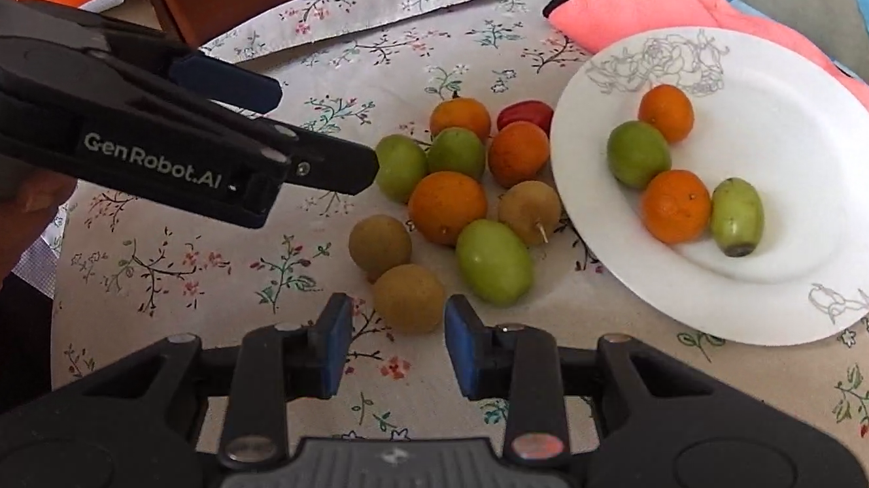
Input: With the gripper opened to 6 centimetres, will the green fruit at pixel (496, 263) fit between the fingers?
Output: yes
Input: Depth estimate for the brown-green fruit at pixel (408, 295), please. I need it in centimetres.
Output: 18.3 centimetres
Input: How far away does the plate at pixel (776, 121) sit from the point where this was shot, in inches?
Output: 8.2 inches
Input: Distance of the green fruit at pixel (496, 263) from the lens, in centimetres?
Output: 18.3 centimetres
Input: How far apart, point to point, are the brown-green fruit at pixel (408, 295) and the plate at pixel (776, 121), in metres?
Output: 0.223 metres
